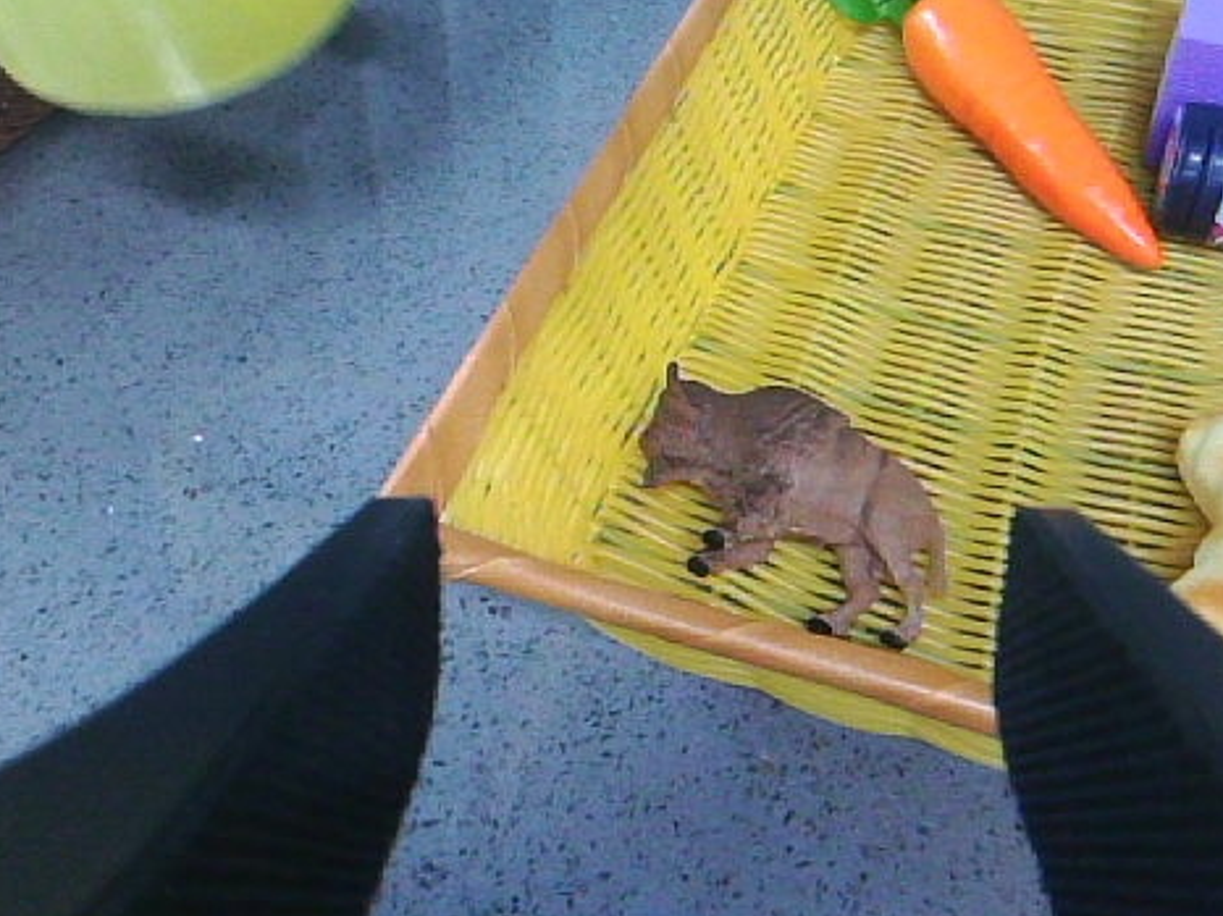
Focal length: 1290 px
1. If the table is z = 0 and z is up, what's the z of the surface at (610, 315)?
about 47 millimetres
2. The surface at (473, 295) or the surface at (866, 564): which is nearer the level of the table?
the surface at (473, 295)
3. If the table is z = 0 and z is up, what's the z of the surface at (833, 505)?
about 37 millimetres
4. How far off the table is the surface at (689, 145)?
about 53 millimetres
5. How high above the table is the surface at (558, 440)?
about 44 millimetres
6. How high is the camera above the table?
about 313 millimetres
